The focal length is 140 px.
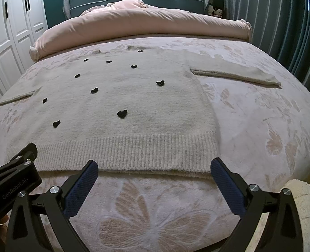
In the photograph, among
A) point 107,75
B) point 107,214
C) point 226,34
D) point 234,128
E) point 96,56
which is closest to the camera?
point 107,214

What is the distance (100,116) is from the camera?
264mm

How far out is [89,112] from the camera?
27.3 centimetres

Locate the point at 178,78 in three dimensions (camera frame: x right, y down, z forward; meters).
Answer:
(0.063, -0.128, 0.351)

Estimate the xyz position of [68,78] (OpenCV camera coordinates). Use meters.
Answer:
(-0.294, -0.160, 0.380)

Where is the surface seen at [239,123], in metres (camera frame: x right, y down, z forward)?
(0.181, -0.004, 0.255)

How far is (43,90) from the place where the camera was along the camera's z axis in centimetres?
33.6

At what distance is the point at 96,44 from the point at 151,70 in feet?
1.615

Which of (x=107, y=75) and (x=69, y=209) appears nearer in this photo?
(x=69, y=209)

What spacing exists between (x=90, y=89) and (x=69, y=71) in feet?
0.630

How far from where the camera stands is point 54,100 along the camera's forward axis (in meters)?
0.303

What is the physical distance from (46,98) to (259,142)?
0.549m

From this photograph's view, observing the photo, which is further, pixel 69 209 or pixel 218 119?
pixel 218 119

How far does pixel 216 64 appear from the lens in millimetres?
430

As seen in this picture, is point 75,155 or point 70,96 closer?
point 75,155

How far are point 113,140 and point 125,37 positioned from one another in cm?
71.4

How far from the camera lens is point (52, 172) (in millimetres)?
184

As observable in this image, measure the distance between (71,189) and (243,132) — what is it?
29.0cm

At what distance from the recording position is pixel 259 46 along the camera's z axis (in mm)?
1048

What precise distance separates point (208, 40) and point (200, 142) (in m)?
0.778

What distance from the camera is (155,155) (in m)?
0.206

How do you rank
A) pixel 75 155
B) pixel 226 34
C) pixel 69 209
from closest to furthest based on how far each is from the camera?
pixel 69 209 → pixel 75 155 → pixel 226 34

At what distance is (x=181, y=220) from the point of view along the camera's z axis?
0.498 feet
